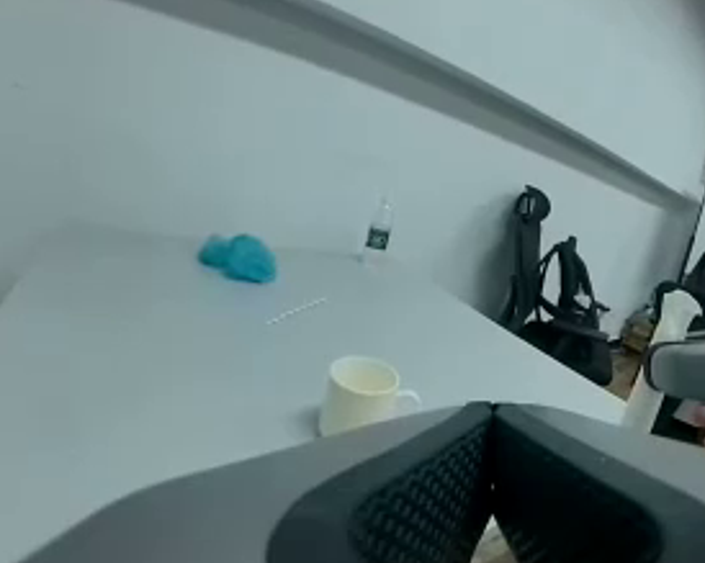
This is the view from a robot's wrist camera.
How far off is point x=155, y=291 from point x=297, y=127 (m)? Just the number.

0.72

How far away from the viewer does the cup at x=358, y=394 sit (m)? Just the number. It may not be in the frame, in which case answer "null".

0.44

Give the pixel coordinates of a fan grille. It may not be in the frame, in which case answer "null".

null

I want to know how far point x=623, y=224 is from point x=443, y=62. Answer in m. Just the number.

1.95

